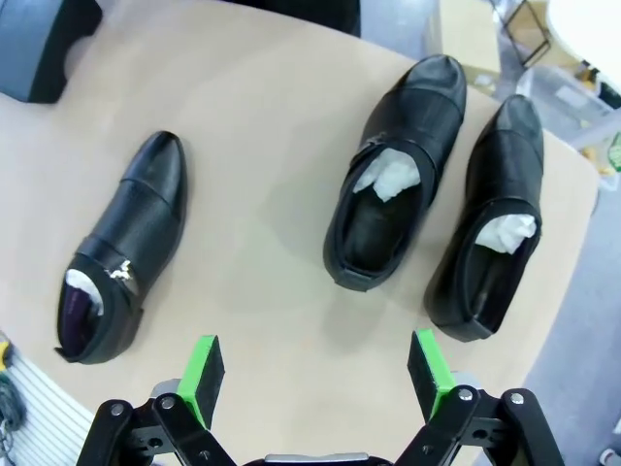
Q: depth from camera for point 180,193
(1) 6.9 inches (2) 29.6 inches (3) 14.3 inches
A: 3
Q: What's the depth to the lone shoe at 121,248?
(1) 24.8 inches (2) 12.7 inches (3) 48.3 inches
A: 2
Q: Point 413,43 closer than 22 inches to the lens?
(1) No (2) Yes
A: 1
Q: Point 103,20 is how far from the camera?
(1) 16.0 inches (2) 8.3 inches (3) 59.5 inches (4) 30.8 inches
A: 1
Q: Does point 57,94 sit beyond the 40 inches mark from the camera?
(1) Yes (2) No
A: 2
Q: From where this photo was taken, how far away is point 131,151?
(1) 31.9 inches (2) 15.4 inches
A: 2
